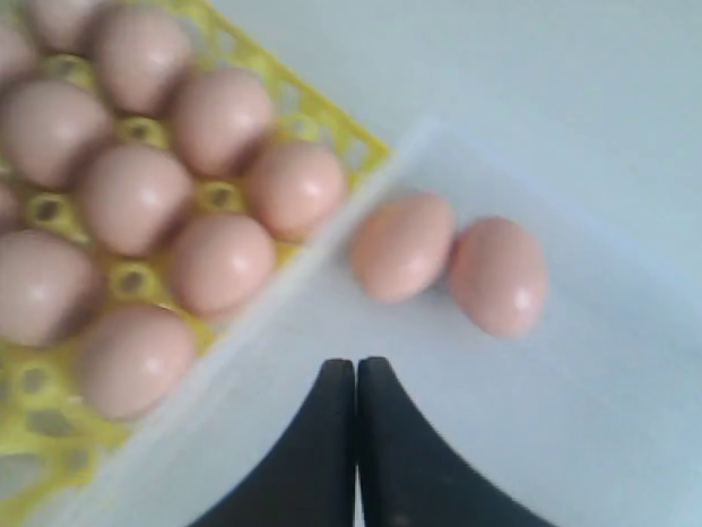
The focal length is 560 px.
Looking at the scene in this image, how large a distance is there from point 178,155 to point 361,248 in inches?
3.51

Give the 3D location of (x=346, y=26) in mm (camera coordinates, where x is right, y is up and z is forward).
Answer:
(-3, 139, 325)

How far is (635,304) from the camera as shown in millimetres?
294

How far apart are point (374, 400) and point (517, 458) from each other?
7.75 inches

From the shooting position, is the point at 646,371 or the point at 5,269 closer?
the point at 5,269

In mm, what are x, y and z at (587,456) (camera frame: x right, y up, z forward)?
(112, -91, 270)

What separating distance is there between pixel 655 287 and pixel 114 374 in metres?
0.264

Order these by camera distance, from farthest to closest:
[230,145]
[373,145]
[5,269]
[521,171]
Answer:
[521,171] → [373,145] → [230,145] → [5,269]

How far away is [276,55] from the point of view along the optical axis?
314 millimetres

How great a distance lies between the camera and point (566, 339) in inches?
11.21

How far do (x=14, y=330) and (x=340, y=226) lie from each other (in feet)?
0.412

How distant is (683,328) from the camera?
0.293 m

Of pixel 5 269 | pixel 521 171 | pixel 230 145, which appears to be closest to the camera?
pixel 5 269

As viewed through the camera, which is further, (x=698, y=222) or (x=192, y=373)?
(x=698, y=222)

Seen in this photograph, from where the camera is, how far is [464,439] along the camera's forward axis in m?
0.266

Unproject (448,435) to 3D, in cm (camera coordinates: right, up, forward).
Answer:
(4.6, -8.1, 26.6)

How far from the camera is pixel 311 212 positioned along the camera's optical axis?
8.66 inches

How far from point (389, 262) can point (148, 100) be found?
0.125 m

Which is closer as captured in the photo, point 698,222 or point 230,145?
point 230,145

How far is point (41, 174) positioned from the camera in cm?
22.0

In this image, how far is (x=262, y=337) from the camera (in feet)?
0.879

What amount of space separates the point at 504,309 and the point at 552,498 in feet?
0.308

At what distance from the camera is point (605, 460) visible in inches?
10.65
